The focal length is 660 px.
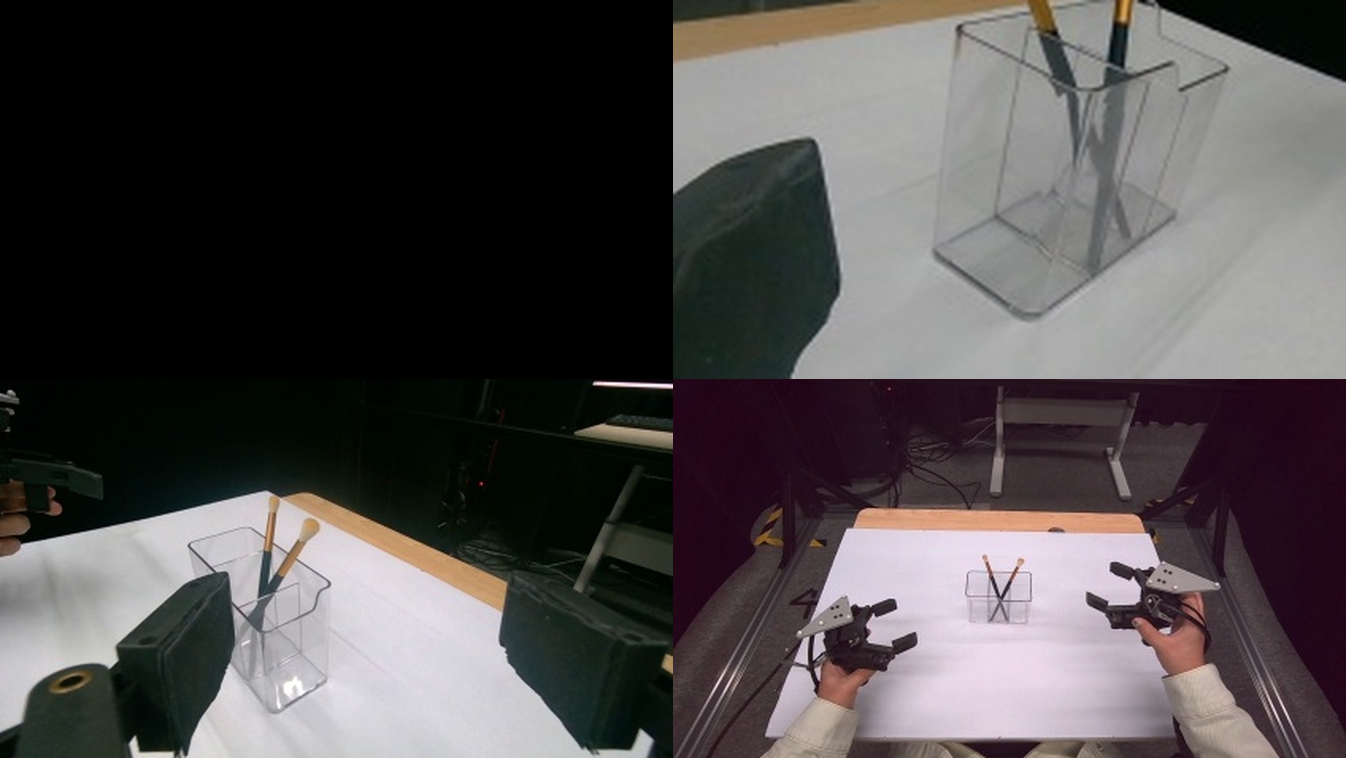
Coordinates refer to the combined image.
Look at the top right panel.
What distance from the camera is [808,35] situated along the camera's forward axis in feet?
1.658

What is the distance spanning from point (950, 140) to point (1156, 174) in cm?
9.4

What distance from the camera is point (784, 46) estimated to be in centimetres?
45.3

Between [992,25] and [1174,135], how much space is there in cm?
9.2

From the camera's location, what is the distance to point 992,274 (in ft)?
0.889

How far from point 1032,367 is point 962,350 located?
0.027 meters

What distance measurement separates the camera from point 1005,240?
0.261 m

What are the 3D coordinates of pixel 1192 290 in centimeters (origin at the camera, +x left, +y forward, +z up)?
(-8.5, 29.8, -4.7)

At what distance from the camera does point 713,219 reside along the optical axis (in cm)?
7.1

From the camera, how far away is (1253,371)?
25.7cm

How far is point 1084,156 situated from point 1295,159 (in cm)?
27.1

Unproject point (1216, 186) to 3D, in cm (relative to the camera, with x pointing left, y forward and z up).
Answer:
(-12.5, 38.4, 0.2)

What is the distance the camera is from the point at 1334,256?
33.8 cm

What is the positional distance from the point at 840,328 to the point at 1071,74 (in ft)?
0.424

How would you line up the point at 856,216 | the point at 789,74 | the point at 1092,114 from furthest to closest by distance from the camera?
the point at 789,74
the point at 856,216
the point at 1092,114

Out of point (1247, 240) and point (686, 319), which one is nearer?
point (686, 319)

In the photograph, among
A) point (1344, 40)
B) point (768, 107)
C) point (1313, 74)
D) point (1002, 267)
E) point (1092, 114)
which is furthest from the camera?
point (1344, 40)

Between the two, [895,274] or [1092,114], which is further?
[895,274]

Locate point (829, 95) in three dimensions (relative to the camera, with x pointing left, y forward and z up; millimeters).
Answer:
(103, 404, 55)

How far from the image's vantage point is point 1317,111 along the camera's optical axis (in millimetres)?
523

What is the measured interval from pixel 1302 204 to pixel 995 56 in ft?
0.809

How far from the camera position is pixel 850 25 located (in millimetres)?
539

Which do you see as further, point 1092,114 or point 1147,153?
point 1147,153
